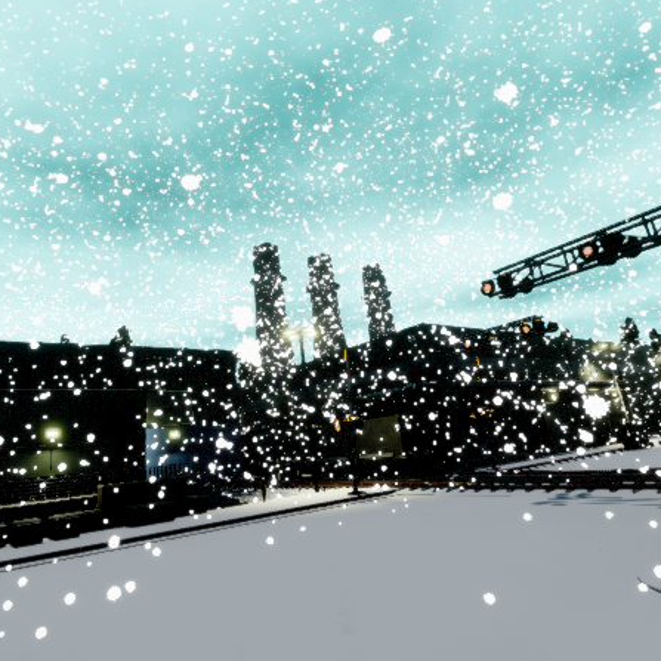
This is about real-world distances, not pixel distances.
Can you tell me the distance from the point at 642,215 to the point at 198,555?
721 inches

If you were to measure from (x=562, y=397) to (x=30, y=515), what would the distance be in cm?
4537

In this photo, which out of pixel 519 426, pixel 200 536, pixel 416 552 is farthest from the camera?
pixel 519 426

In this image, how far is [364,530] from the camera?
1655cm

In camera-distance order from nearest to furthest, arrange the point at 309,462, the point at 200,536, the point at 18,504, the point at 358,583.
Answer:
the point at 358,583
the point at 200,536
the point at 18,504
the point at 309,462

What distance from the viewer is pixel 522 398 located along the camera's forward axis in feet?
143

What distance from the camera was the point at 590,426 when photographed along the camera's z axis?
4990 cm

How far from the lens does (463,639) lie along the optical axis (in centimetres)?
715

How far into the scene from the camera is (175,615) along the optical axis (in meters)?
9.13

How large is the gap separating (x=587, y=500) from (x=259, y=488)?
81.8ft

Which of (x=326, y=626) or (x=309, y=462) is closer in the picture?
(x=326, y=626)

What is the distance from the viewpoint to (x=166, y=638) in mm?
8044

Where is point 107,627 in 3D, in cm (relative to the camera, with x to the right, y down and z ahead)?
(-412, 541, 877)

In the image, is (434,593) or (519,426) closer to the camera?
(434,593)

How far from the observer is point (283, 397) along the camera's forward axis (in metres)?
52.1

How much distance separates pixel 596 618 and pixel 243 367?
58.8 meters

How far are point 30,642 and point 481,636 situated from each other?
7.50 m

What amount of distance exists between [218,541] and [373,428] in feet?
63.9

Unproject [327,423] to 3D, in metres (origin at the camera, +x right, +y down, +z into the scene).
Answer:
(-0.54, 8.85, 46.37)

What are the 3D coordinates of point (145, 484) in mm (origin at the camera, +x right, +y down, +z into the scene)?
(-8714, 7144, 22017)

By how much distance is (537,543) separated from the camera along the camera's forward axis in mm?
12582

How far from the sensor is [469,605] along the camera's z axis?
8505mm

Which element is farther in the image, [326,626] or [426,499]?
[426,499]
